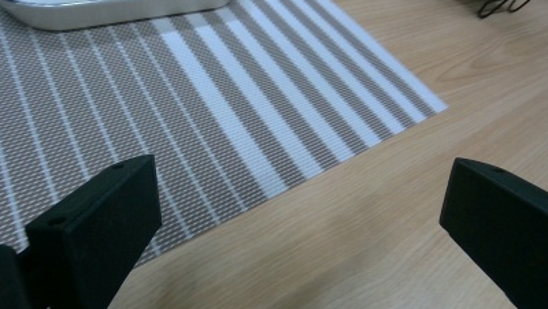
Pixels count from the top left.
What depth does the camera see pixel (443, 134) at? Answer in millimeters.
187 mm.
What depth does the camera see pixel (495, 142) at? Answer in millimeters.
194 mm.
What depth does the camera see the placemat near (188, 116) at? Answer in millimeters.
152 mm.
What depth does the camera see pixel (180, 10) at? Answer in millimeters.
193 mm.
